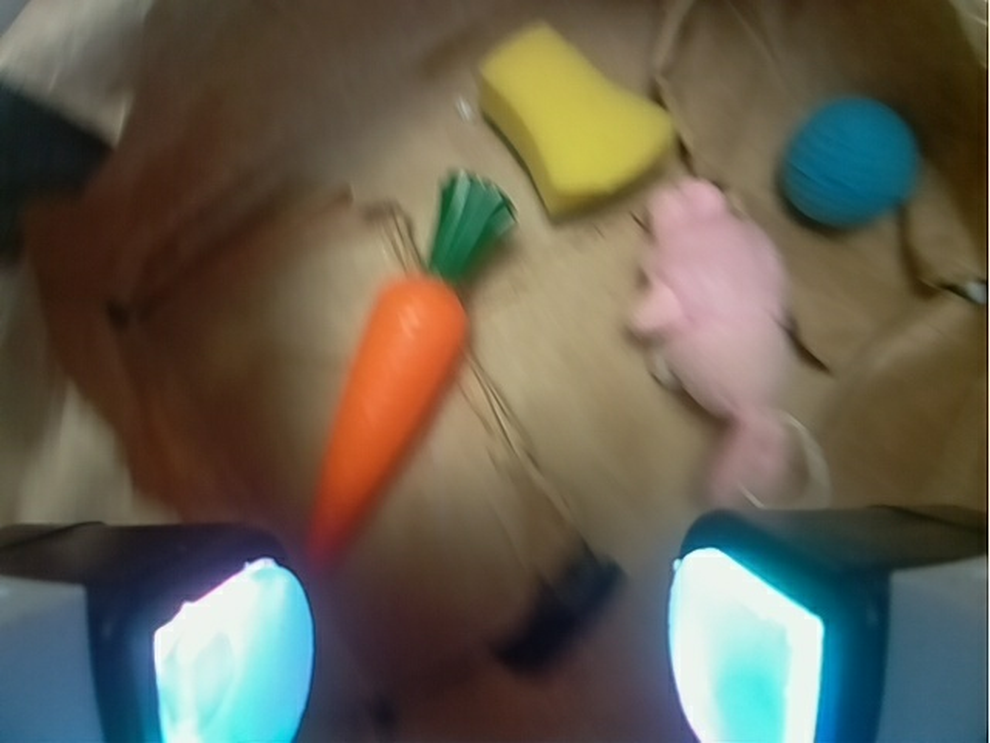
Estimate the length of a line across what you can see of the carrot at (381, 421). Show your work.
Actual span ≈ 13.0 cm
Endpoints: (327, 561), (478, 178)
Span in pixels = sqrt((478 - 327)^2 + (561 - 178)^2) = 412 px
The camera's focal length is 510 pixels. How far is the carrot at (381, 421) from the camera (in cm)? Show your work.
Depth = focal length * actual span / span in pixels = 510 * 13.0 / 412 = 16.1 cm
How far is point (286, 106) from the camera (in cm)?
16.1
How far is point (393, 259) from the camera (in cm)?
17.3
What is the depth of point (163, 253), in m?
0.162
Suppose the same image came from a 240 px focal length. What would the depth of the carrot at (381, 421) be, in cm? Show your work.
Depth = focal length * actual span / span in pixels = 240 * 13.0 / 412 = 7.6 cm
